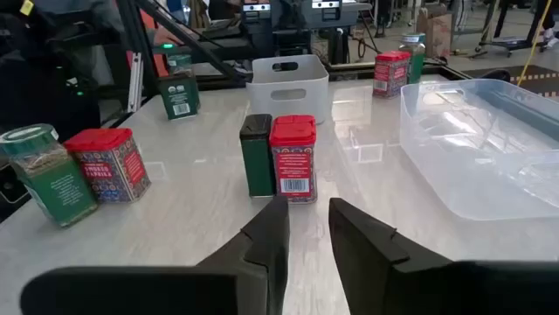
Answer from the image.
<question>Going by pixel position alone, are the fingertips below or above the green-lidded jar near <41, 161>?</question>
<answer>below</answer>
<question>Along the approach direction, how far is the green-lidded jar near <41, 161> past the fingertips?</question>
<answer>6 inches</answer>
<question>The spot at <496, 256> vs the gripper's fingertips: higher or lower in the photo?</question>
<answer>lower</answer>
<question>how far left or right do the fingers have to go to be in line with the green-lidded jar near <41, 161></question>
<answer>10 inches left</answer>
